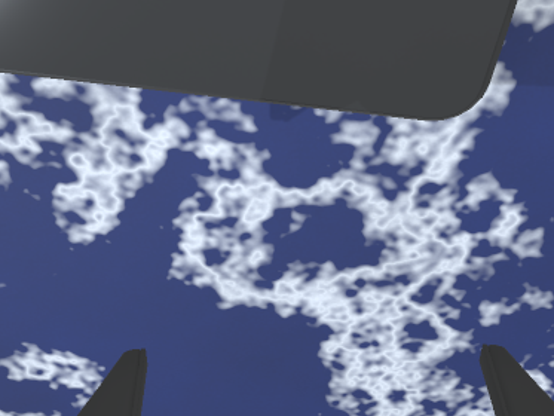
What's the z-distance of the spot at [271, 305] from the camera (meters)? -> 0.213
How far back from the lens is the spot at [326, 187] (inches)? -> 7.3
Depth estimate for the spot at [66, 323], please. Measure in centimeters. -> 22.0
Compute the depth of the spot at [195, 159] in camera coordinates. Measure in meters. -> 0.182
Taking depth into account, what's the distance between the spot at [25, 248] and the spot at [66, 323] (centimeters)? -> 2.8
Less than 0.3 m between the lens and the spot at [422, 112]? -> yes
